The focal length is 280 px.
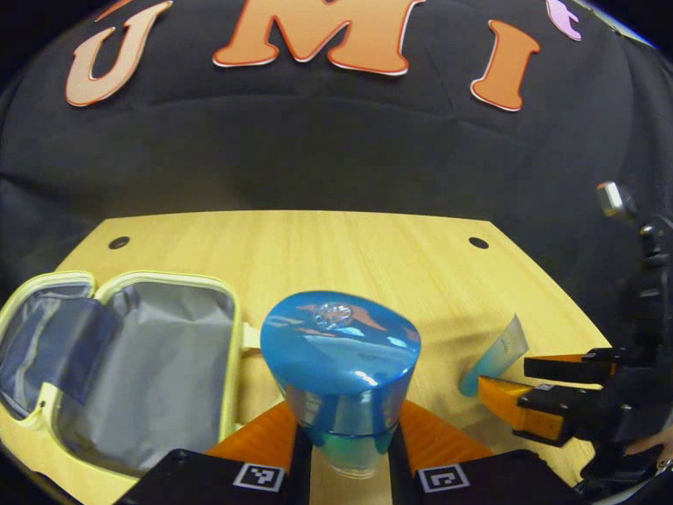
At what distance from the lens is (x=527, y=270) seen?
1.798 ft

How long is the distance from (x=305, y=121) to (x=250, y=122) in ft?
0.371

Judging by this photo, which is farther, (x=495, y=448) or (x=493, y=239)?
(x=493, y=239)

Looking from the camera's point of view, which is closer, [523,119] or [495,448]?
[495,448]

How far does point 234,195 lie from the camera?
61.7cm

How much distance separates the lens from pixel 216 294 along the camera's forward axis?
333 mm

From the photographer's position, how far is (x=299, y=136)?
0.539 m

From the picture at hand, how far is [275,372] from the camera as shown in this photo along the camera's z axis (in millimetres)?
70

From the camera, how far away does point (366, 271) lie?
49.9cm

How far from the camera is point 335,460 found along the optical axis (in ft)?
0.330

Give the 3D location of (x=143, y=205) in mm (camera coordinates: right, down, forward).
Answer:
(-492, -148, 579)

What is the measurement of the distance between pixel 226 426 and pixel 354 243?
46.0cm

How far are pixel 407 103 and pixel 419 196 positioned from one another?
272 mm

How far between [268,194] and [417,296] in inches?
16.59

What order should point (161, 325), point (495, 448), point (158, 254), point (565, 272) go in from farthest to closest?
point (565, 272) → point (158, 254) → point (161, 325) → point (495, 448)

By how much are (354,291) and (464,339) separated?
7.69 inches

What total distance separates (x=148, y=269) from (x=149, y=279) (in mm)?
156

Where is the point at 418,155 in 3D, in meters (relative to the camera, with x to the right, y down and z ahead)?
(0.187, -0.263, 0.597)

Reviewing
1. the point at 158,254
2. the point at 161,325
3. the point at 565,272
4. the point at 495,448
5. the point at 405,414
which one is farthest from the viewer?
the point at 565,272

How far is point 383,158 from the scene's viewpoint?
59.7cm

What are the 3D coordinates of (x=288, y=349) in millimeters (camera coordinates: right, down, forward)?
(-14, 31, 73)

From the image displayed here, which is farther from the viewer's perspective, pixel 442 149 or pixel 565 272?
pixel 565 272

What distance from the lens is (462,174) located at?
0.642 m
